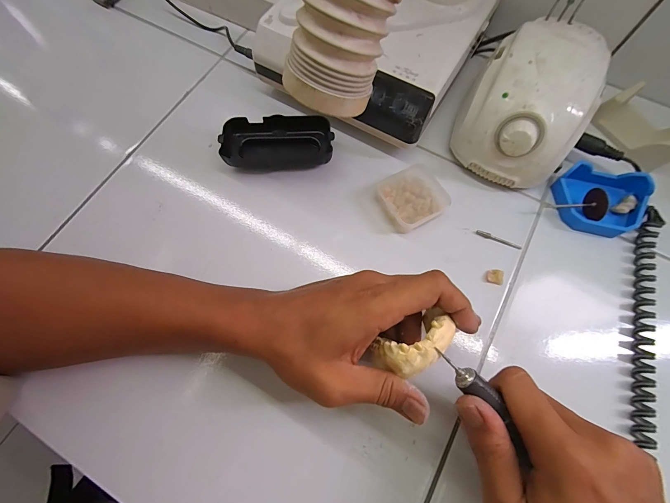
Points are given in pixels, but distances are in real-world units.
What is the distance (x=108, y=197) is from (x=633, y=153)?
0.548m

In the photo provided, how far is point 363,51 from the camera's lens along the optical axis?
185 millimetres

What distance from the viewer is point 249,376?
259 mm

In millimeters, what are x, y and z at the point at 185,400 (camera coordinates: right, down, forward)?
(-122, 122, 251)

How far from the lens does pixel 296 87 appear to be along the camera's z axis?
0.202m

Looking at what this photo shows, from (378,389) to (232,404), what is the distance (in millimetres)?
130

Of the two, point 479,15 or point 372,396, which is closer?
point 372,396

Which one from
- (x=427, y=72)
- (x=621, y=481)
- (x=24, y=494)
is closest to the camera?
(x=621, y=481)

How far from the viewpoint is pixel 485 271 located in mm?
286

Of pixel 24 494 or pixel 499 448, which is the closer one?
pixel 499 448

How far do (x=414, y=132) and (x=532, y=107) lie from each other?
0.098 meters

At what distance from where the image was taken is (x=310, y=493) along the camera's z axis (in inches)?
9.22

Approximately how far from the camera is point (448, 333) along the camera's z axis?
0.678ft

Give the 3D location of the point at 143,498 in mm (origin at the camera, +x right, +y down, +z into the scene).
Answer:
(-139, 180, 224)

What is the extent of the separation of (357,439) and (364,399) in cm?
6.7

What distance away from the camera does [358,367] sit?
20.9 cm

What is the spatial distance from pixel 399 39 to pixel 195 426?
0.386 meters

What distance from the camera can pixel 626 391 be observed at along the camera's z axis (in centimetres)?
25.1

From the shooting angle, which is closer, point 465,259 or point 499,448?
point 499,448

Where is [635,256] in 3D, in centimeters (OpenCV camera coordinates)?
(28.2, 0.5, 28.9)

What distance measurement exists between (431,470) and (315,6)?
1.051ft

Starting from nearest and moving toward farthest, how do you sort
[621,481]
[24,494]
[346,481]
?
[621,481]
[346,481]
[24,494]

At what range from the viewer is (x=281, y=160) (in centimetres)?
33.2
